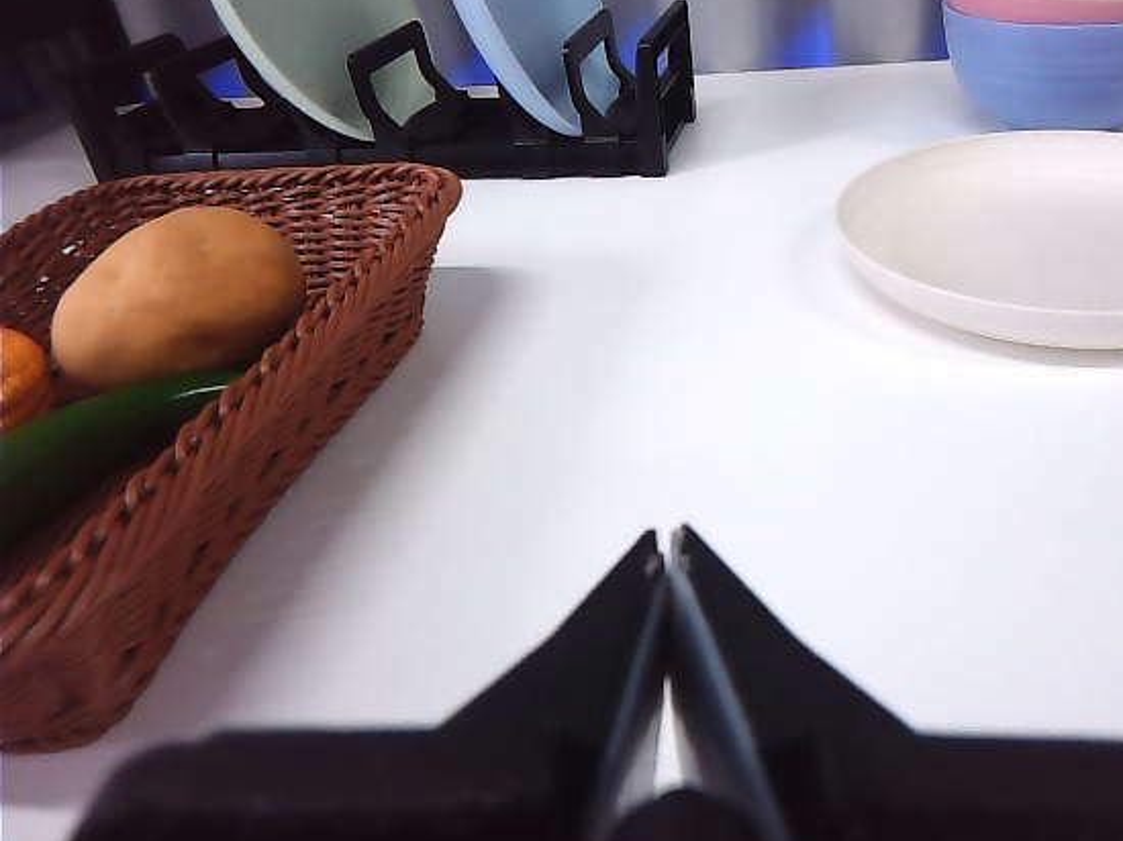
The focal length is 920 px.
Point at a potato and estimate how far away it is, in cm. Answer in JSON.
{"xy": [201, 284], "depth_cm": 33.7}
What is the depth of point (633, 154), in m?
0.579
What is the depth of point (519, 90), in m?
0.538
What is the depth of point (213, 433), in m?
0.254
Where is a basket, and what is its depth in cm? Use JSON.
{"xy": [107, 582], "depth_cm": 21.8}
